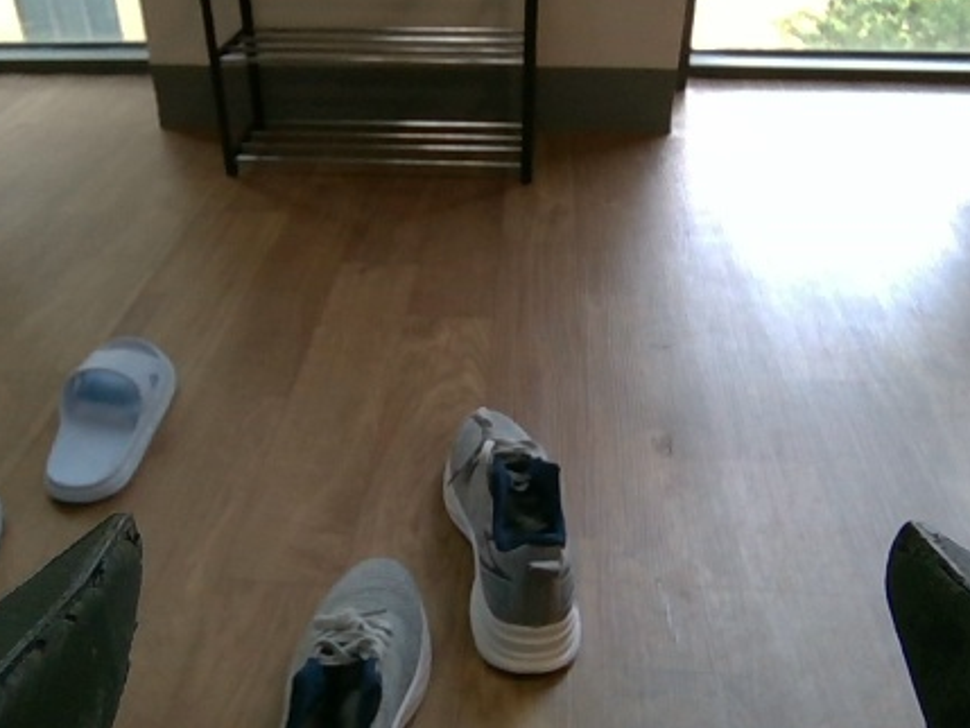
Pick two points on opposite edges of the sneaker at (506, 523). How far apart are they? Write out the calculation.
Physical size ≈ 22.2 cm
Edges: (491, 413), (528, 673)
Apparent size = √((528 - 491)² + (673 - 413)²) = 263 px
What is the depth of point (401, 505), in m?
0.83
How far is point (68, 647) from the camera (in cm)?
8.2
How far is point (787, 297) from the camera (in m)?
1.13
